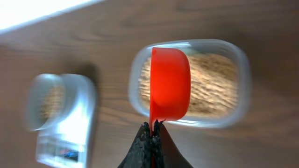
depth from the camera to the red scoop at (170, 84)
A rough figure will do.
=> 11 cm
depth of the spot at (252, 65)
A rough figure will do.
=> 25 cm
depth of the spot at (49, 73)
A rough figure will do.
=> 48 cm
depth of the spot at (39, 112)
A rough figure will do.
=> 35 cm
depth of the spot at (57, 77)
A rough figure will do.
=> 32 cm
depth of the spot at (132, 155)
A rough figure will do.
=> 6 cm
